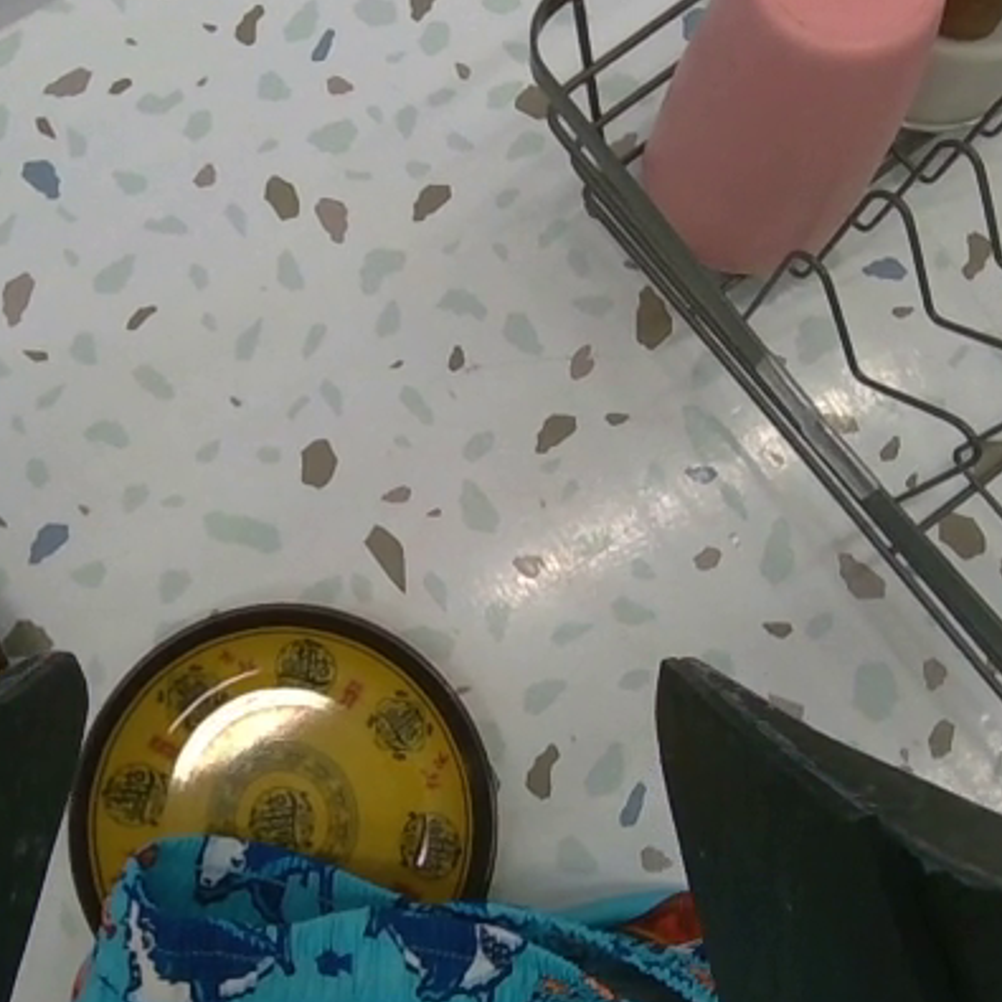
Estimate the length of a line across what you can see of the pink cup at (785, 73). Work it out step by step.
Physical span ≈ 6.6 cm
Opposite edges: (700, 28), (897, 133)
Span in pixels = sqrt((897 - 700)^2 + (133 - 28)^2) = 223 px
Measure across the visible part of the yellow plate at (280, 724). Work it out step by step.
Physical span ≈ 8.7 cm
Opposite edges: (268, 606), (284, 847)
Span in pixels = sqrt((284 - 268)^2 + (847 - 606)^2) = 242 px
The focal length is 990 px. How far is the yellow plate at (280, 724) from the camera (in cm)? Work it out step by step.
Depth = focal length * physical span / span in pixels = 990 * 8.7 / 242 = 35.6 cm
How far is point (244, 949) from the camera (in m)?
0.293
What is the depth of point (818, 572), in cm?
36.3
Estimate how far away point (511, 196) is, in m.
0.396
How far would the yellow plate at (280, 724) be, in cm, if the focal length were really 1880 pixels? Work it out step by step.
Depth = focal length * physical span / span in pixels = 1880 * 8.7 / 242 = 67.6 cm
